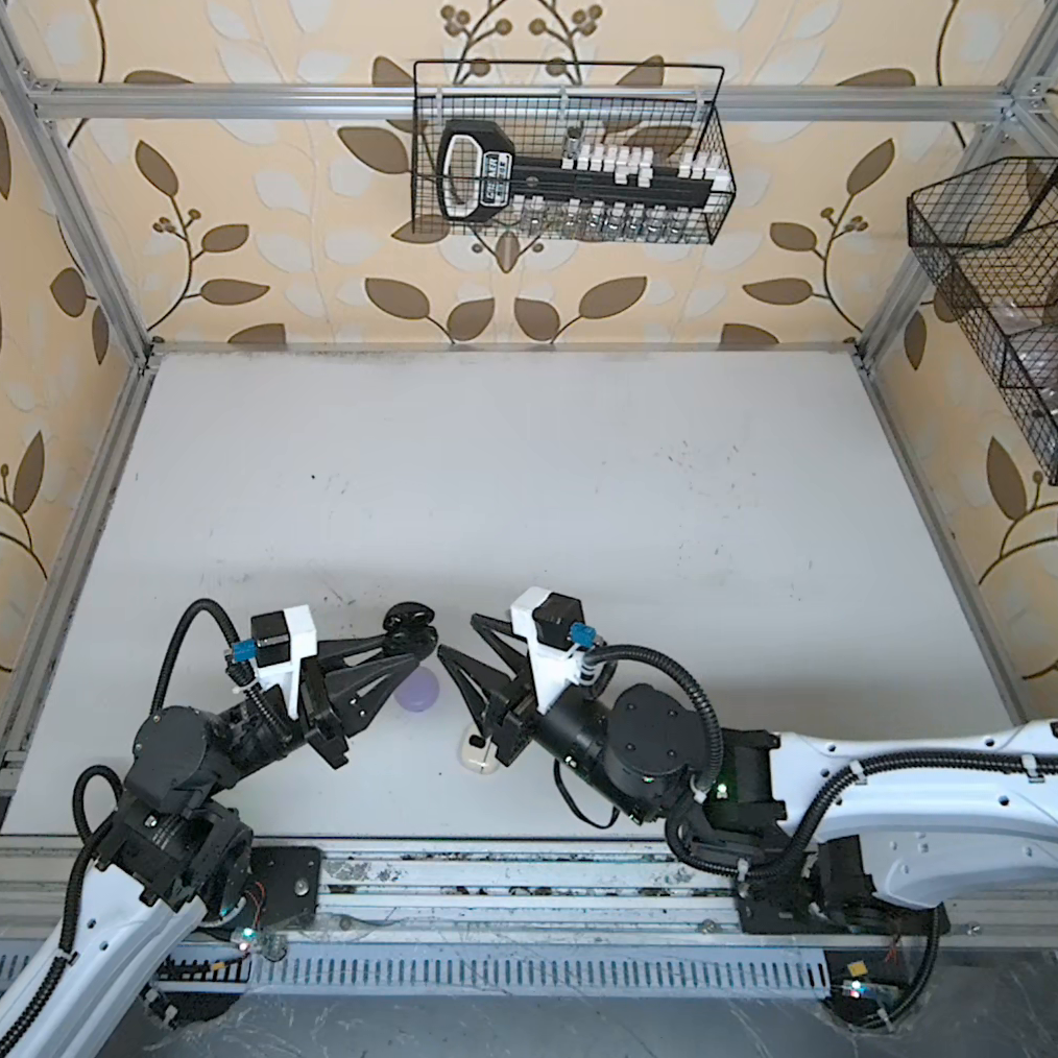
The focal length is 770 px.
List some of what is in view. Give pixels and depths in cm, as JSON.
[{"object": "aluminium base rail", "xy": [566, 893], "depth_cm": 76.1}, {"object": "black tool in basket", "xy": [479, 176], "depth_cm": 85.1}]
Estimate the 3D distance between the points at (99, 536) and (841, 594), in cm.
96.1
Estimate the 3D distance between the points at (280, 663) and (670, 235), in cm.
64.1
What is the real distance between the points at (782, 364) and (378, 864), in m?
0.927
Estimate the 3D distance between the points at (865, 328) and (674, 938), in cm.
93.2
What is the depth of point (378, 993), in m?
0.705
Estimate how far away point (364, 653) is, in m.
0.658
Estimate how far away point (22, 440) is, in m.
0.966
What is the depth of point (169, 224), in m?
1.089
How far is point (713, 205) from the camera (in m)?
0.857
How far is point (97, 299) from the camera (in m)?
1.154
